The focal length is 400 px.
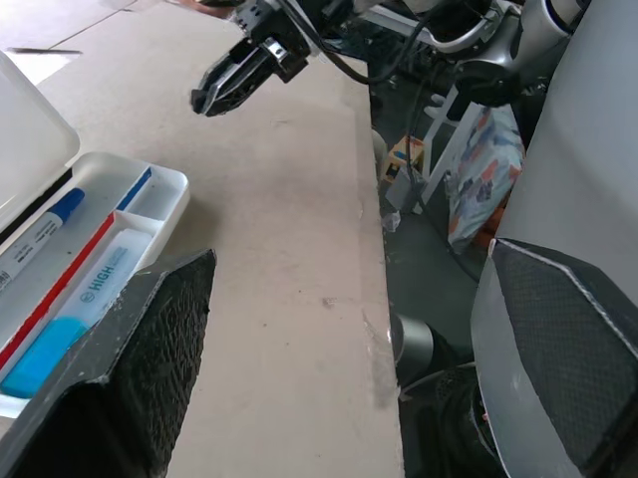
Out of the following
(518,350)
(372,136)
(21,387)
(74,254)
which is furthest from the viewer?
(372,136)

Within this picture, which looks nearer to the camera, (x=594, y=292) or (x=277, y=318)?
(x=594, y=292)

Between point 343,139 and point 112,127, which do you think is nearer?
point 112,127

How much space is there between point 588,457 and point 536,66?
352 millimetres

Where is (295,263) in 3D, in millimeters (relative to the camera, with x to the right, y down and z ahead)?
(-18, 17, 298)

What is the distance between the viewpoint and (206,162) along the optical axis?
35.9 centimetres

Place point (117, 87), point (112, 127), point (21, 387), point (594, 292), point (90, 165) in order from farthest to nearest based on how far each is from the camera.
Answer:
1. point (117, 87)
2. point (112, 127)
3. point (90, 165)
4. point (21, 387)
5. point (594, 292)

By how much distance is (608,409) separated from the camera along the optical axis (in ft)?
0.202

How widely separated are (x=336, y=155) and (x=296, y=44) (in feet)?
0.462

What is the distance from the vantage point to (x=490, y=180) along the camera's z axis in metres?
1.383

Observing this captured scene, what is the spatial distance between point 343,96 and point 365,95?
0.132 ft

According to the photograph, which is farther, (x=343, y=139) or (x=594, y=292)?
(x=343, y=139)

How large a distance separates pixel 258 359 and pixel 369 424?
7.3cm

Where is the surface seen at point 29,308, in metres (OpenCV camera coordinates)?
(-0.162, 0.038, 0.215)

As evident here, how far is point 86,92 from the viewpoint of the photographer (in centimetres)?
38.1

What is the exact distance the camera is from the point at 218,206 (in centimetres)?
32.0

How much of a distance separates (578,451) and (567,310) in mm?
25

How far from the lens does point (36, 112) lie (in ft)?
0.893

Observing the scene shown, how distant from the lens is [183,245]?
282mm

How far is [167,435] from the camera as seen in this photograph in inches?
2.77

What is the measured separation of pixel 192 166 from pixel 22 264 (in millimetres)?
156

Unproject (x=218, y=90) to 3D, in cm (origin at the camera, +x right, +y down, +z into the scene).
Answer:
(-8.1, -12.1, 31.3)

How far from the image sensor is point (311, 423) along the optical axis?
0.212m
